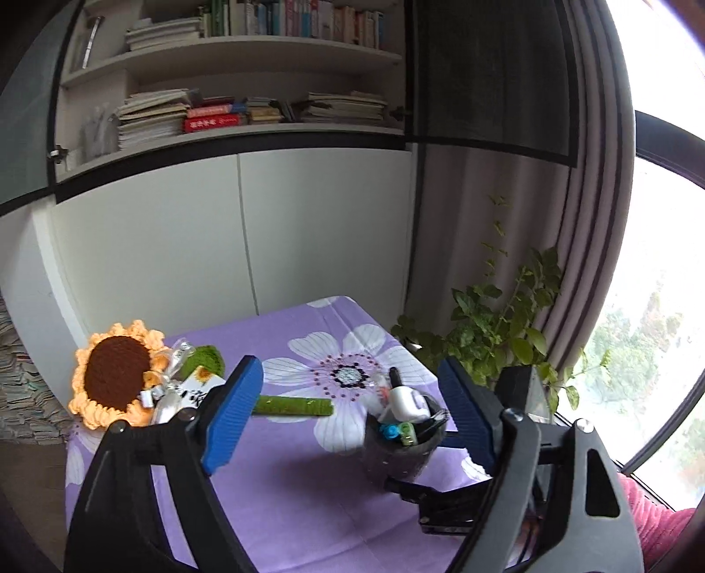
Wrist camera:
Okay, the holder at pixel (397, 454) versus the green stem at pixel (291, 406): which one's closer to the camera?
The holder.
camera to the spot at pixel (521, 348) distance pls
21 inches.
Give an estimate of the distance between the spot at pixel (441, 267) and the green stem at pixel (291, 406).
28 inches.
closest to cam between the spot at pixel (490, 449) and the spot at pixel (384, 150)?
The spot at pixel (490, 449).
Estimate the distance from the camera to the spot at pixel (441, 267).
35 inches.
